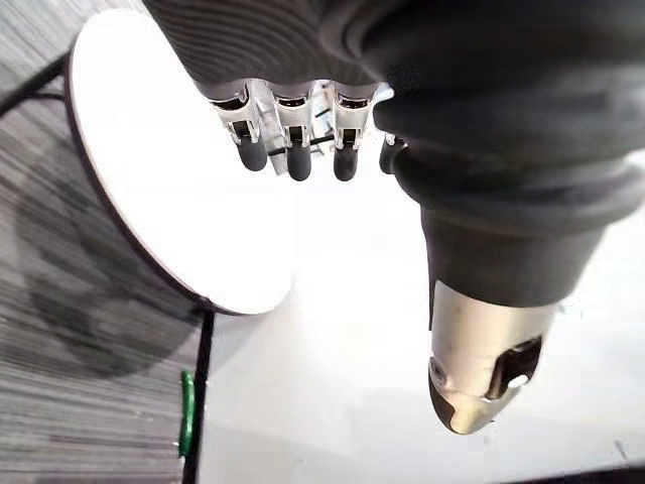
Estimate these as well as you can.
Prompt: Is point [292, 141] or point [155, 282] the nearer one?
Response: Point [292, 141].

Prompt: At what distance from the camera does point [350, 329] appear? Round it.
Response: 74 cm.

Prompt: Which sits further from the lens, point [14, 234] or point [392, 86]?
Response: Point [14, 234].

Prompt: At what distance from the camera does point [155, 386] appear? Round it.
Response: 76 cm.

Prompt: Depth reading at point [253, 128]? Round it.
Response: 15 cm.

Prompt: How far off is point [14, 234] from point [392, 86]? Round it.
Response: 82 cm.

